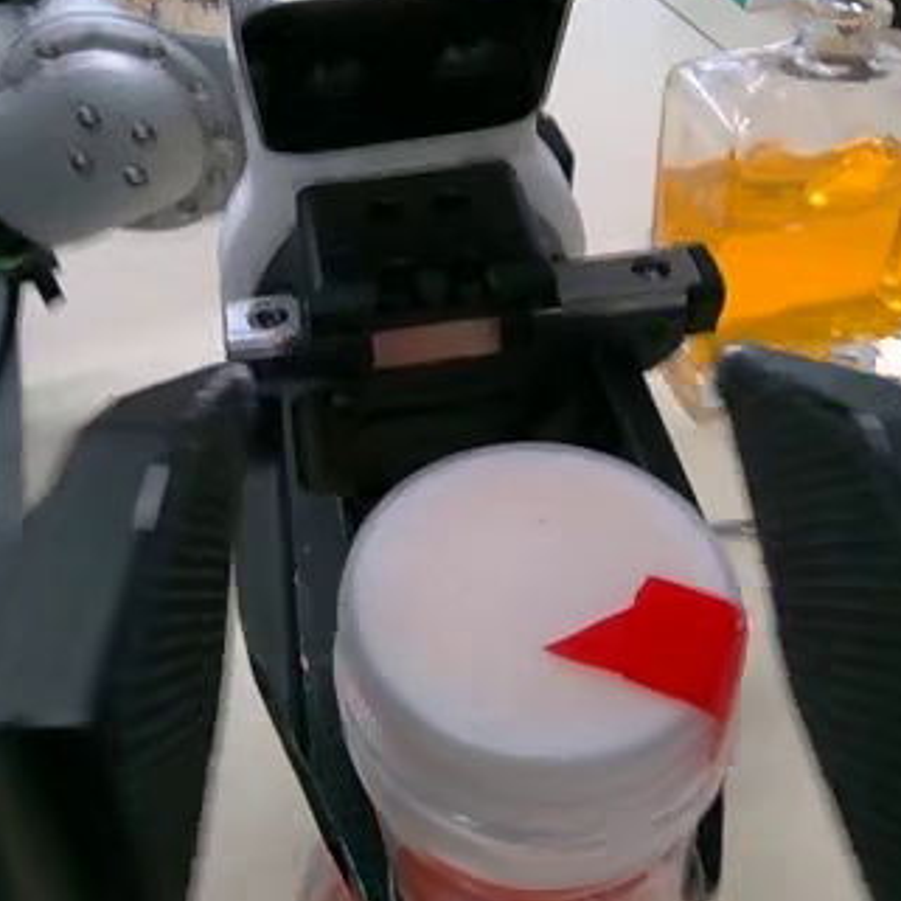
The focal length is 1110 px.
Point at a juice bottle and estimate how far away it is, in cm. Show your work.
Location: (540, 781)
Endpoints: (343, 714), (725, 726)
Apparent size = sqrt((725 - 343)**2 + (726 - 714)**2) = 382 px
Real size ~ 3.0 cm
Distance = focal length * real size / apparent size = 1110 * 3.0 / 382 = 8.7 cm
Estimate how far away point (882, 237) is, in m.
0.351
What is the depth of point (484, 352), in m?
0.152
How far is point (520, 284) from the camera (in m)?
0.149
